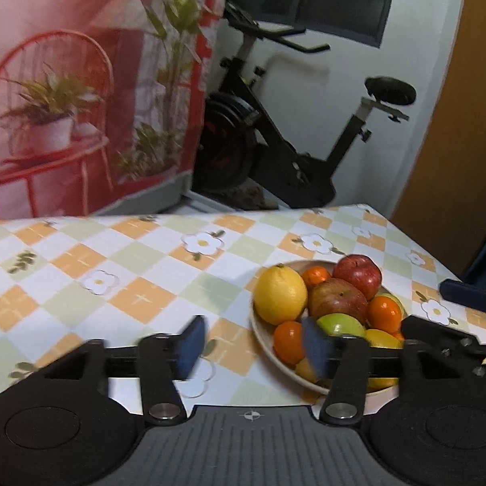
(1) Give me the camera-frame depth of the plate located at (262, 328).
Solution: Around 28.4 centimetres.
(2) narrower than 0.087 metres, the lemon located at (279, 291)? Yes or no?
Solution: Yes.
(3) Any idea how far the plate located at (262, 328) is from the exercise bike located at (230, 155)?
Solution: Around 116.1 centimetres.
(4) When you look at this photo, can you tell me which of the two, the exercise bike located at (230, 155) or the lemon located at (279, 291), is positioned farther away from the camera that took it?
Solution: The exercise bike.
